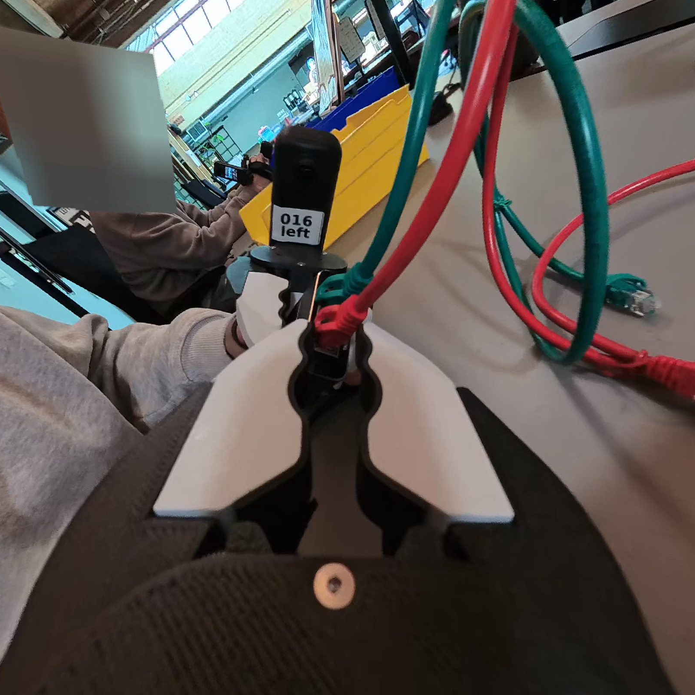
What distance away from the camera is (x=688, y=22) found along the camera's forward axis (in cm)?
37.7

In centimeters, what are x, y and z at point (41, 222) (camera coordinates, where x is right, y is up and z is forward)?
(-395.3, 160.6, 435.9)

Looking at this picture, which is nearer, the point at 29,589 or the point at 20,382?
the point at 29,589

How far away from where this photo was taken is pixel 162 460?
72 millimetres

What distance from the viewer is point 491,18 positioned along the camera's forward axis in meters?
0.08

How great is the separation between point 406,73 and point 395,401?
1825mm

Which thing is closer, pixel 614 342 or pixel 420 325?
pixel 614 342

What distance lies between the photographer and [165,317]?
1191 millimetres

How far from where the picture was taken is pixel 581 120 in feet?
0.31

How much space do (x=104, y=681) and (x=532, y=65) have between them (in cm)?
79.6

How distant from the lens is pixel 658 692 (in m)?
0.05

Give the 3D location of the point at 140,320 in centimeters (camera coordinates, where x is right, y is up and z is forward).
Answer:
(-71.5, 9.4, 118.0)

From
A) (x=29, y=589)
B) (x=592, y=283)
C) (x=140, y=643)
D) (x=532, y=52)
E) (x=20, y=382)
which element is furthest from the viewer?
(x=532, y=52)

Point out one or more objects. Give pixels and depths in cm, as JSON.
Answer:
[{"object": "red plug", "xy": [339, 319], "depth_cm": 13.2}, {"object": "green plug", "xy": [632, 294], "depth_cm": 18.0}]

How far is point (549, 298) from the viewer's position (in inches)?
8.73

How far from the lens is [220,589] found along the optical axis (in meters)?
0.05

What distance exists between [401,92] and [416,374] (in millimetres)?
558

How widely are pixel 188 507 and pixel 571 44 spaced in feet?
2.53
